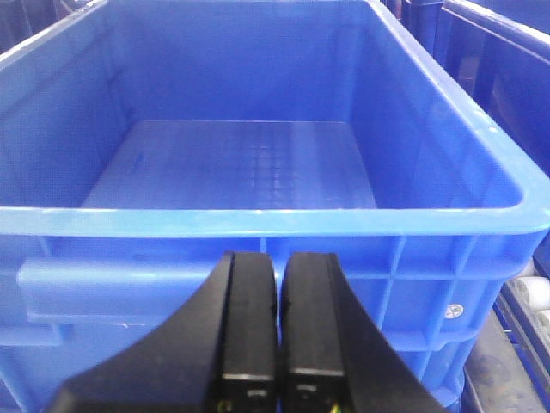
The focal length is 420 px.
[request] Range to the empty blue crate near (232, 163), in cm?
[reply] approx. 49.9 cm
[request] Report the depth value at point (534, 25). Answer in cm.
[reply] approx. 56.5 cm
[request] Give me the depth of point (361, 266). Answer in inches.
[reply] approx. 7.1 in
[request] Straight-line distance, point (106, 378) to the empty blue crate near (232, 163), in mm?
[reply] approx. 436 mm
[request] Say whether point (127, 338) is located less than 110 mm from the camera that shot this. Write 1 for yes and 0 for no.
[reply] 0
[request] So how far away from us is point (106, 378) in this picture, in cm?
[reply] approx. 6.8 cm
